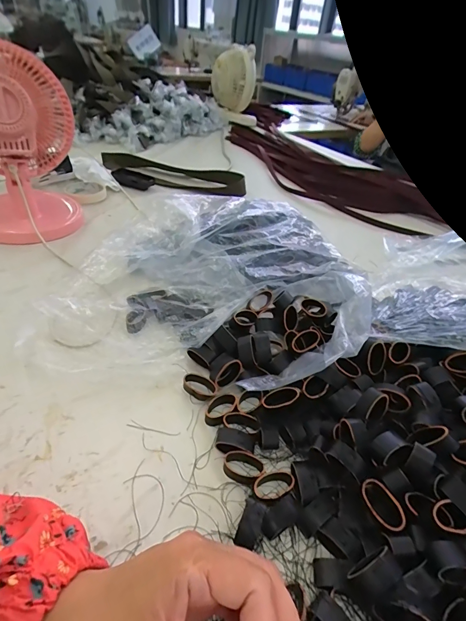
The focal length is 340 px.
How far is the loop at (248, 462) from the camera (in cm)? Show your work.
Opposite edges: (223, 468), (264, 468)
Actual size ≈ 4.0 cm
Size in pixels = 264 - 223 = 41 px
Distance from the camera = focal length * actual size / size in pixels = 340 * 4.0 / 41 = 33.2 cm
